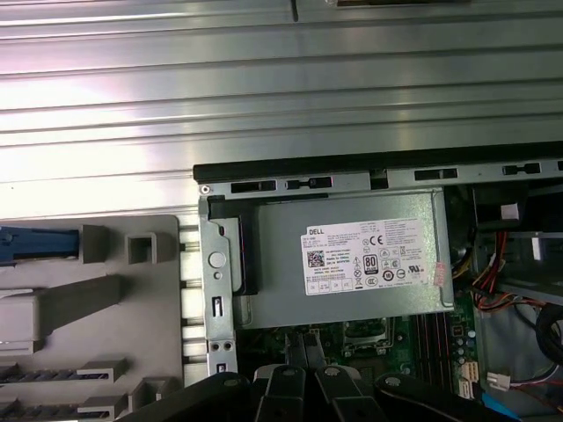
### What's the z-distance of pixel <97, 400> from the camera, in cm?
The camera is 34.5 cm from pixel <97, 400>.

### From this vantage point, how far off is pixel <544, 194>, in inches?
Pixel <544, 194> sits about 10.9 in away.

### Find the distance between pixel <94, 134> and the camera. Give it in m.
0.377 m, roughly.

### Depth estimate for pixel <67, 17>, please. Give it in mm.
Its depth is about 384 mm.

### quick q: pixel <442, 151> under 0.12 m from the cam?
nope

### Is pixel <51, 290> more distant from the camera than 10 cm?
yep

